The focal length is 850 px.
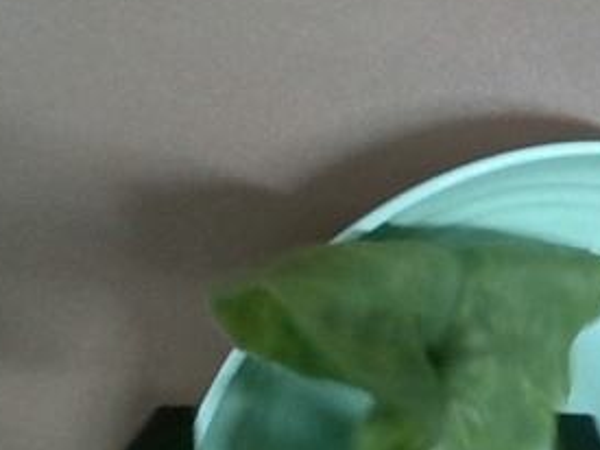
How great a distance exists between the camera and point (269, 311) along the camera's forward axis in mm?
166

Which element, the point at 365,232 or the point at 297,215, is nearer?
the point at 365,232

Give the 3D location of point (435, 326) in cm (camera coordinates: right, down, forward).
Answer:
(2.8, 2.1, 17.6)

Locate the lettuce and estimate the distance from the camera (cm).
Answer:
(422, 361), 17.3 cm

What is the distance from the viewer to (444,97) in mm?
205

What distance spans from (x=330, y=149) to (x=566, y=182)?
57 mm

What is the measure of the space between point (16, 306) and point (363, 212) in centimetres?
8.1

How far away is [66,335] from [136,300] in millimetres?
17

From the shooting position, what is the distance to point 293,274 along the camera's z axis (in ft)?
0.54

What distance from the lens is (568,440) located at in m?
0.14

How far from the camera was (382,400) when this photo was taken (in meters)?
0.17

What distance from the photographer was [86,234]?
0.20m

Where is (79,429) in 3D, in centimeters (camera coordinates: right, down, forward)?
(-5.0, 4.7, 21.1)

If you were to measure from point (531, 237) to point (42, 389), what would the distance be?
0.392ft

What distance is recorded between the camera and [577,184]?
7.68 inches

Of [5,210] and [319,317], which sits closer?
[319,317]

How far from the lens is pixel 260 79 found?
19.7cm
